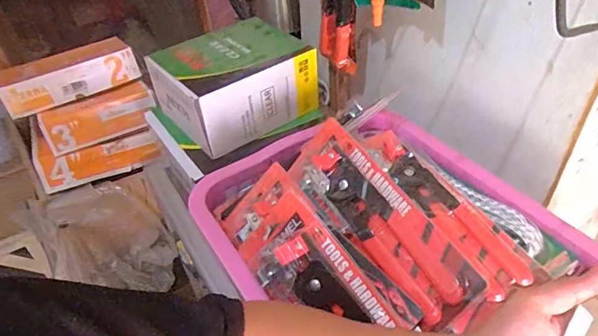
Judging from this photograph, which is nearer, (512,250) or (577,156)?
(512,250)

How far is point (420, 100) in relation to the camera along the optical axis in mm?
796

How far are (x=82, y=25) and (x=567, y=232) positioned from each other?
8.716 ft

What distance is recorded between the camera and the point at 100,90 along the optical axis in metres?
0.84

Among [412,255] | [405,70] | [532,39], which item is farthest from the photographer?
[405,70]

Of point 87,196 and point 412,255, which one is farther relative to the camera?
point 87,196

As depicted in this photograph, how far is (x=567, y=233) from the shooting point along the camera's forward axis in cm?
45.8

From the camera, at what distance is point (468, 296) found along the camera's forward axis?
0.37 metres

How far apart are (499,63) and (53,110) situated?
72.9 cm

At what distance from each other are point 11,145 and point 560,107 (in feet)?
7.68

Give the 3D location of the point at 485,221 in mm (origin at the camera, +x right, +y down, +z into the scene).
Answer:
(187, 54, 447)

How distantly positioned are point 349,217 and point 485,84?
334 millimetres

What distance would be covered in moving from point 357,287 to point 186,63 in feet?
1.30

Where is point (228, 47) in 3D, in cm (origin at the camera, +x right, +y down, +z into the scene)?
(-10.0, -17.2, 65.3)

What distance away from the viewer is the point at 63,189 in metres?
0.81

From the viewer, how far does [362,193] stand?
450 mm

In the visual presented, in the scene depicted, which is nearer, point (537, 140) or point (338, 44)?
point (537, 140)

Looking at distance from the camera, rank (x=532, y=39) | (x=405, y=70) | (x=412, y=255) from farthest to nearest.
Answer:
(x=405, y=70) > (x=532, y=39) > (x=412, y=255)

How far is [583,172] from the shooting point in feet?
1.98

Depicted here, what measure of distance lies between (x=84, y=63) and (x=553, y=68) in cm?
74.4

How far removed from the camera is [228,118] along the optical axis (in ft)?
2.01

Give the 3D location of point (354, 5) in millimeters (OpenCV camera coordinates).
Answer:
(94, -276, 777)

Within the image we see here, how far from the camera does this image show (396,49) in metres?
0.80
